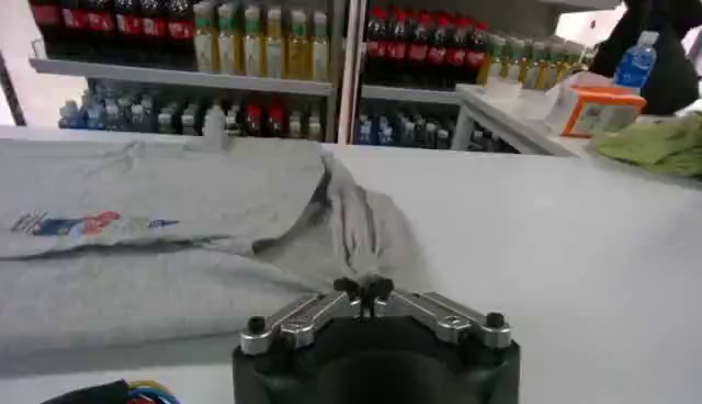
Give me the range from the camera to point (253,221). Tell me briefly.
Relative to the camera, point (253,221) sits at a depth of 13.2 in.
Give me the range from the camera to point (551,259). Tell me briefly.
Relative to the camera, point (551,259) sits at a depth of 13.6 in.
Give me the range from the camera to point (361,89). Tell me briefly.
Relative to the camera, point (361,89) sits at a depth of 45.3 in.
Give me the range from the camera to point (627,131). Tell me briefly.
Relative to the camera, point (627,131) sits at a depth of 25.2 in.
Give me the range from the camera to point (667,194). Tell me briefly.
Relative to the camera, point (667,194) sits at a depth of 20.6 in.
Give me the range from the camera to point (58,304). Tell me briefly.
Relative to the camera, point (58,304) sits at a depth of 9.1 in.
